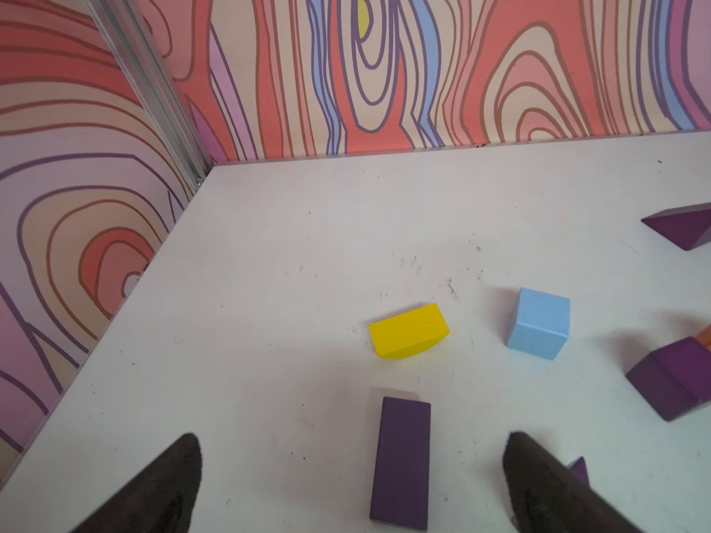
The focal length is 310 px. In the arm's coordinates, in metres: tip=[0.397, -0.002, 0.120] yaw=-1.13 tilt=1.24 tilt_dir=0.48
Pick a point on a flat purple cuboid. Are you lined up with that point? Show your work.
Flat purple cuboid: pixel (400, 462)
Where the gripper would land if lowered straight down: (372, 513)
Offset right in the image: about 0.016 m
Offset up in the image: about 0.022 m
Image right, in the arm's axes = (cos(yaw), sin(yaw)) = (cos(-1.13), sin(-1.13)) = (0.427, -0.904)
Image up, in the arm's axes = (-sin(yaw), cos(yaw)) = (0.904, 0.427)
Move = offset right * image right + offset up * image up = 0.016 * (0.427, -0.904) + 0.022 * (0.904, 0.427) = (0.027, -0.005) m
New position = tip + move = (0.397, -0.002) + (0.027, -0.005) = (0.424, -0.007) m
Distance to move = sqrt(0.027^2 + (-0.005)^2) = 0.027 m
Lined up (within 0.02 m)? 0.027 >= 0.02, so no
